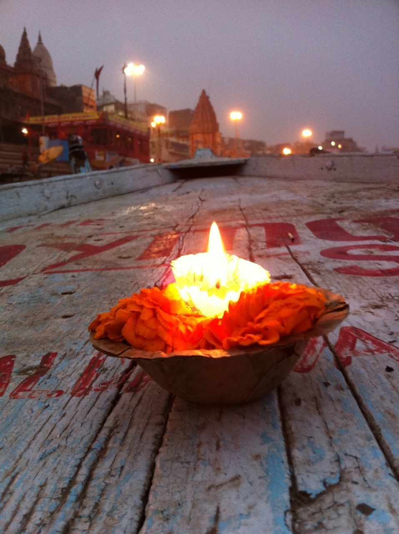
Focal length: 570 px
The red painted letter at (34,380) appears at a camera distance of 28.4 cm.
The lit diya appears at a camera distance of 23.0 cm.
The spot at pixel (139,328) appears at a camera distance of 23.2 cm.
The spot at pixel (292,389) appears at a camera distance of 25.4 cm.
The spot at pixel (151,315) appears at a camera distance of 23.6 cm.
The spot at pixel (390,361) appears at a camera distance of 26.8 cm.
